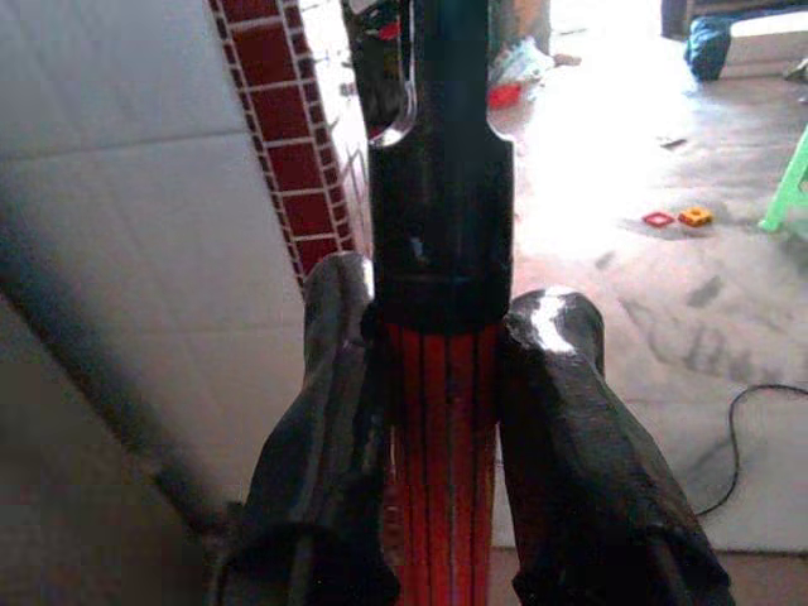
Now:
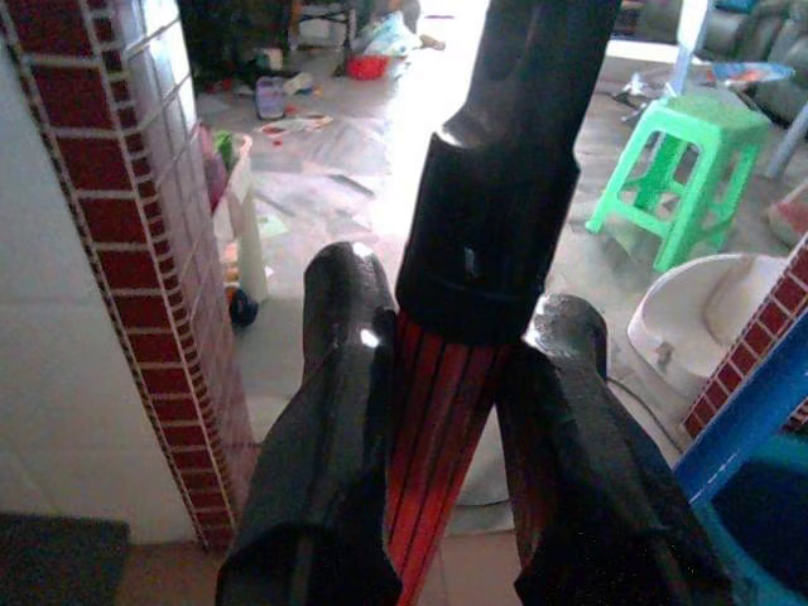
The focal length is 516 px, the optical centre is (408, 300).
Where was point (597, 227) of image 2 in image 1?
[774, 225]
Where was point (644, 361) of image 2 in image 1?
out of view
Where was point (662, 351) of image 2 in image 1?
out of view
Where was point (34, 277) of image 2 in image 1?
[263, 309]
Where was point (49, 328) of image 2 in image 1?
[272, 350]
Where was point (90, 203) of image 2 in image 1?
[303, 248]
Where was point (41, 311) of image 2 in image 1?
[266, 336]
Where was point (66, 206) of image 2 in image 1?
[286, 252]
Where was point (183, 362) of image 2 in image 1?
hidden
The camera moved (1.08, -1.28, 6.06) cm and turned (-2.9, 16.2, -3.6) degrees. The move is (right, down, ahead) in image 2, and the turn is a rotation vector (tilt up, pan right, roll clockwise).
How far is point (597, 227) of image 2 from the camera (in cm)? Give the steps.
Match in image 1: (774, 225)
Lens distortion: small
Without the rotation = (774, 225) rotated by (2.9, -16.2, 3.6) degrees = (593, 226)
Shift in x = 593 - 597 = -4 px, too small to triangulate
Depth ~ 157.6 cm
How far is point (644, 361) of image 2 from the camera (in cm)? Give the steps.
Match in image 1: out of view, so can't triangulate
Depth ~ 115.8 cm
